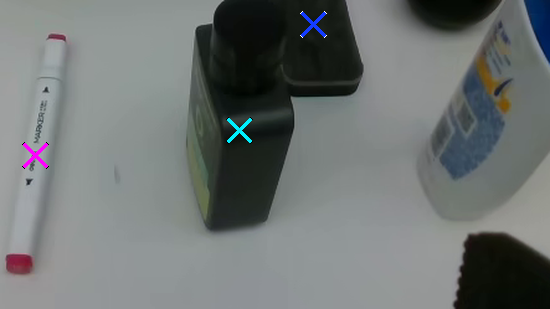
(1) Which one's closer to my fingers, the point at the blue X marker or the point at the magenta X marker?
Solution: point at the magenta X marker
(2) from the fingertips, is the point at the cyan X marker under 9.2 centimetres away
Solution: no
